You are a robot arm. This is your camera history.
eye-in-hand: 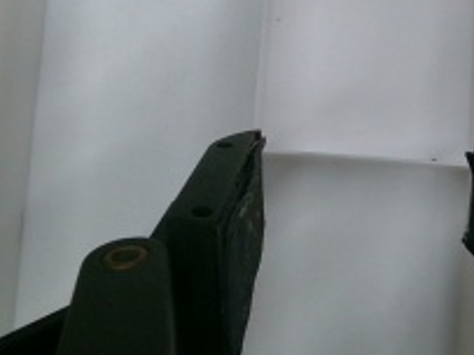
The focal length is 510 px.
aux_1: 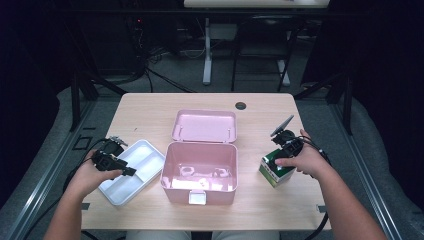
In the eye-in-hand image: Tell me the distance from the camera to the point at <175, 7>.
177mm
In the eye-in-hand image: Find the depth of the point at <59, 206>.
181mm
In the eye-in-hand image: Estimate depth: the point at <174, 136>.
177mm
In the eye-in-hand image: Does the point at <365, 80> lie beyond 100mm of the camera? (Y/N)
Y
